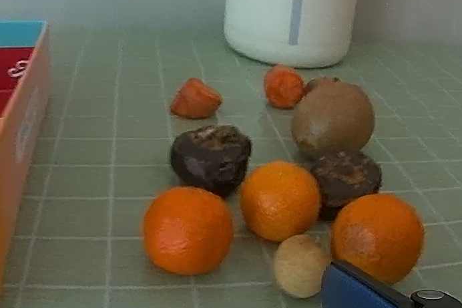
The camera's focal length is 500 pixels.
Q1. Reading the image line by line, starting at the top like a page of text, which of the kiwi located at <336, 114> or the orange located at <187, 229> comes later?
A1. The orange.

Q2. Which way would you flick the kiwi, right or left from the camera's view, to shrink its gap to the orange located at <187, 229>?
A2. Left.

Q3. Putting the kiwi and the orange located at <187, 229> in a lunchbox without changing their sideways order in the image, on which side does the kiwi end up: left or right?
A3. Right.

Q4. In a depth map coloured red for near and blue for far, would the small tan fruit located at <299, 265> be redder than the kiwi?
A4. Yes.

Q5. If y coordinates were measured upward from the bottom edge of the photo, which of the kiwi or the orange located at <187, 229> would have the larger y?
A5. The kiwi.

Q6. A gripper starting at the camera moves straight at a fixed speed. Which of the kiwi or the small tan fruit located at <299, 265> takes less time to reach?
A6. The small tan fruit.

